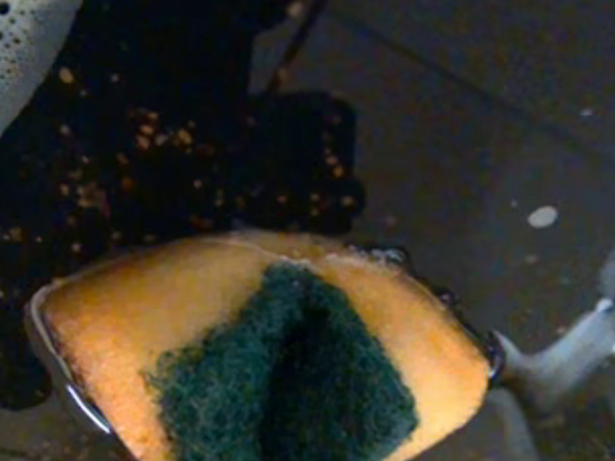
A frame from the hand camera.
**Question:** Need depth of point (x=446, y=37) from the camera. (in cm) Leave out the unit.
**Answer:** 7.5

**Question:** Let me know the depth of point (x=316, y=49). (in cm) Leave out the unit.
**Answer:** 7.3

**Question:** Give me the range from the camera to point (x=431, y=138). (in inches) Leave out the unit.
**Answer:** 3.2

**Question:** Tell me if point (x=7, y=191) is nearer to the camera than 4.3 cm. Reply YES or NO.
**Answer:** NO

